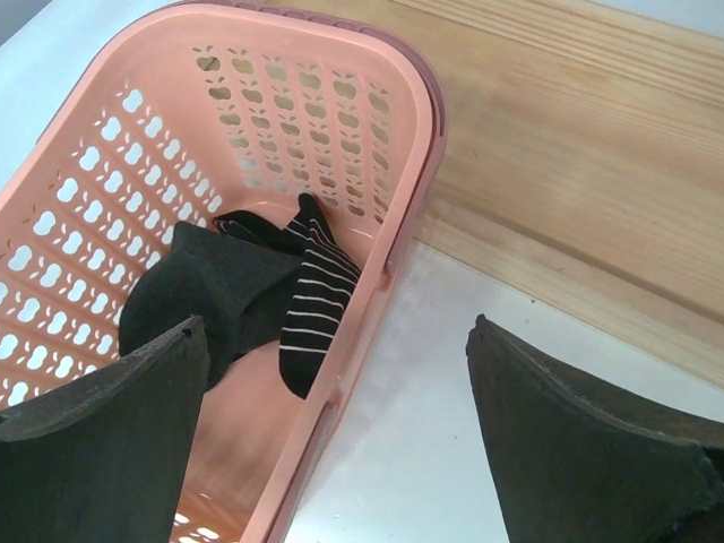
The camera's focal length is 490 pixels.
nearer item, the spot at pixel (460, 444) vs the spot at pixel (480, 186) - the spot at pixel (460, 444)
camera proximity the spot at pixel (714, 393) vs the spot at pixel (562, 173) - the spot at pixel (714, 393)
farther from lens, the spot at pixel (422, 179) or the spot at pixel (312, 265) - the spot at pixel (312, 265)
range the spot at pixel (714, 393) to the spot at pixel (41, 33) - 28 in
depth at the spot at pixel (41, 33) - 21 in
measured distance the spot at pixel (460, 444) to the spot at pixel (562, 173) - 9 in
